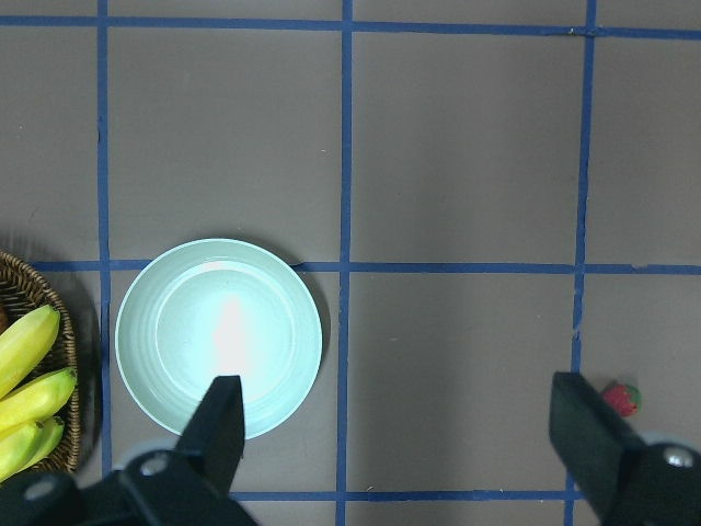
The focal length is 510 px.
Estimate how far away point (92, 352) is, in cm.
51.2
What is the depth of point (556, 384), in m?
0.141
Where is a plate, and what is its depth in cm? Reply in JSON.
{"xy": [217, 307], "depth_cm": 50.8}
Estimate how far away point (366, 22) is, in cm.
50.2
